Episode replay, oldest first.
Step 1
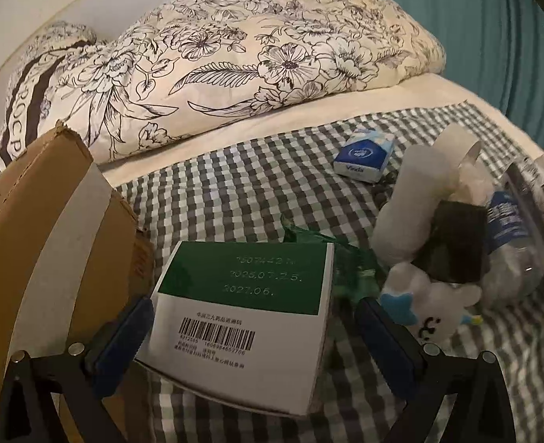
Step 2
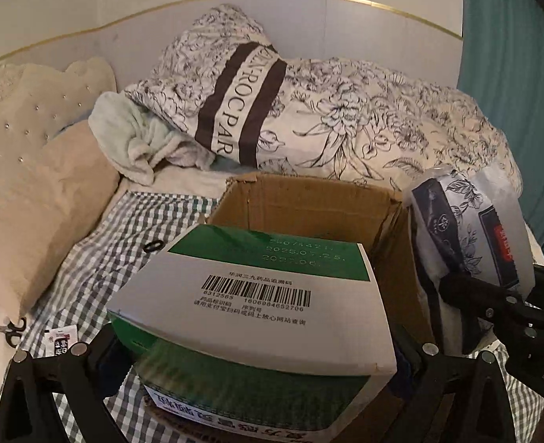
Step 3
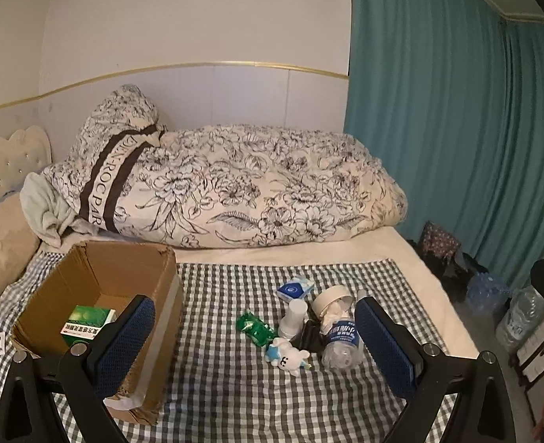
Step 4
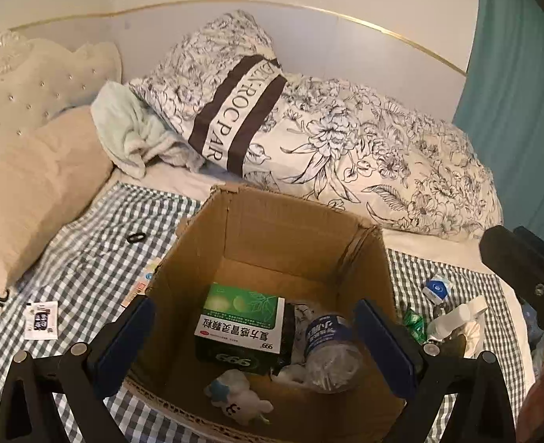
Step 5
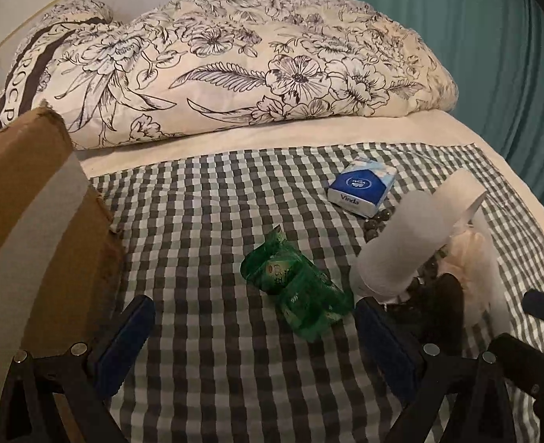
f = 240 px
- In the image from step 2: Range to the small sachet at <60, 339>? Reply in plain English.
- Looks like 21.1 cm.
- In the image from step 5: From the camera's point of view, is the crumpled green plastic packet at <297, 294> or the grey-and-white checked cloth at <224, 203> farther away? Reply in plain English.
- The grey-and-white checked cloth, it's more distant.
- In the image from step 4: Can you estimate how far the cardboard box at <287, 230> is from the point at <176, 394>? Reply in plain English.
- Around 26.4 cm.
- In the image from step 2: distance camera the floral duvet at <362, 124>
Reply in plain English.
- About 46.0 cm.
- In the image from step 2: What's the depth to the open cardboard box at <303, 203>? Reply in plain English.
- The open cardboard box at <303, 203> sits about 30.1 cm away.
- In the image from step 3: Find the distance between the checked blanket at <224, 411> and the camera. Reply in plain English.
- Depth: 28.0 cm.
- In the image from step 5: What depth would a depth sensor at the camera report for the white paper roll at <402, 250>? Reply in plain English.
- It's about 11.6 cm away.
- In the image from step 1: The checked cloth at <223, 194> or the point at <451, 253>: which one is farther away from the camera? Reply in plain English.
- The farther one is the checked cloth at <223, 194>.
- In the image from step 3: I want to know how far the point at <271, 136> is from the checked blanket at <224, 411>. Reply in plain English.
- That's roughly 84.0 cm.
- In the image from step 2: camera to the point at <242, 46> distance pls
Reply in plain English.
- Depth: 46.1 cm.
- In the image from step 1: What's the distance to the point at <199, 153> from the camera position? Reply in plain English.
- Around 32.9 cm.
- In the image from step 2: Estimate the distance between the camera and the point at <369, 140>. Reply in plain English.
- I'd say 45.7 cm.
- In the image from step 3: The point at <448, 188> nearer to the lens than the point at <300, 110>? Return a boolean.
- False
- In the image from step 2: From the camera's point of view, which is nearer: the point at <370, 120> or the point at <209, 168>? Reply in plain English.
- The nearer one is the point at <370, 120>.
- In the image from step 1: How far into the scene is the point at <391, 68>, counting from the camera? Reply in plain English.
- Approximately 36.7 cm.
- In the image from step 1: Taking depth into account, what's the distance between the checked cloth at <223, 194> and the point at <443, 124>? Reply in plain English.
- ~33.6 cm
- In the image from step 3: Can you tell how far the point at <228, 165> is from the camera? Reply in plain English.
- 70.3 cm, roughly.
